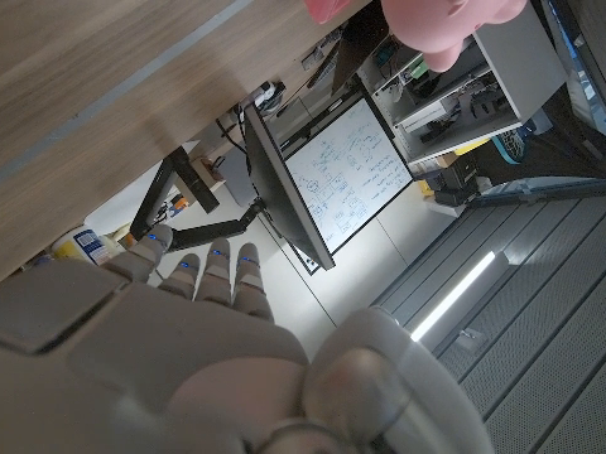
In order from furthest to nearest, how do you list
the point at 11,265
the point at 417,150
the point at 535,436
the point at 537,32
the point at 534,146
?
the point at 417,150 → the point at 534,146 → the point at 537,32 → the point at 535,436 → the point at 11,265

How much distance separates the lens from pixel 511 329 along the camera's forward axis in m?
1.74

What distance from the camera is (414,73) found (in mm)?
2213

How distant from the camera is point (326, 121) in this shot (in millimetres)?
2359

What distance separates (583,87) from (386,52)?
1.22 metres

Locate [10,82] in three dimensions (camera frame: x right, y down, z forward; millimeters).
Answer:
(-198, -90, 169)

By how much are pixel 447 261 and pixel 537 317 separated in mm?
893

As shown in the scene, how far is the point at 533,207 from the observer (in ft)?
8.35

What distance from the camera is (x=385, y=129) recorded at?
254.9 cm

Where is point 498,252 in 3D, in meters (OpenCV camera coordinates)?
(1.367, 0.175, 2.167)

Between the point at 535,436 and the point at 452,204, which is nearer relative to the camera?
the point at 535,436

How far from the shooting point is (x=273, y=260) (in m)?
2.33

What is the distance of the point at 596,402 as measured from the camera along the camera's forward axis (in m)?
1.27

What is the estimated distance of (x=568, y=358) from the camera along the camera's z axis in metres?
1.47

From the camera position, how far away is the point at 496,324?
1.82 meters

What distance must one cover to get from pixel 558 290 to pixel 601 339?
1.206ft

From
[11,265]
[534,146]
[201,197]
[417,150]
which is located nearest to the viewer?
[11,265]

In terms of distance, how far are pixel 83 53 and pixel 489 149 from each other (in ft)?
9.36

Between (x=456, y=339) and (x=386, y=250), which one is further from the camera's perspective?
(x=386, y=250)

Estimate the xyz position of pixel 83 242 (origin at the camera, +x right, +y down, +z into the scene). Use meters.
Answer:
(-0.589, 0.039, 0.686)

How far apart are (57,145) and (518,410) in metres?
1.87

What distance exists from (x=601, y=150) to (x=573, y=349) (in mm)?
1411

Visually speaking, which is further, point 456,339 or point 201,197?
point 456,339
